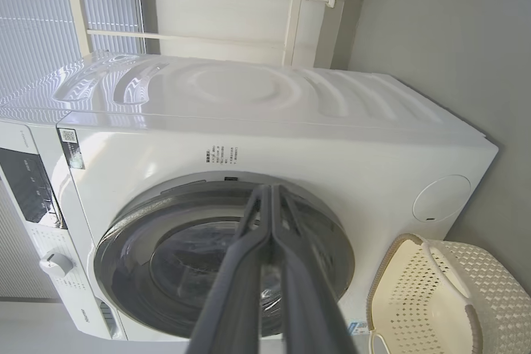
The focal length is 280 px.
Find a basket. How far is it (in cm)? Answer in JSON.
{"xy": [423, 297], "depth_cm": 57.0}
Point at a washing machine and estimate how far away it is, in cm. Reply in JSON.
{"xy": [136, 143], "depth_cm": 37.4}
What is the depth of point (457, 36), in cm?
55.0
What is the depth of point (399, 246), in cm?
48.5
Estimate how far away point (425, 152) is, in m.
0.413
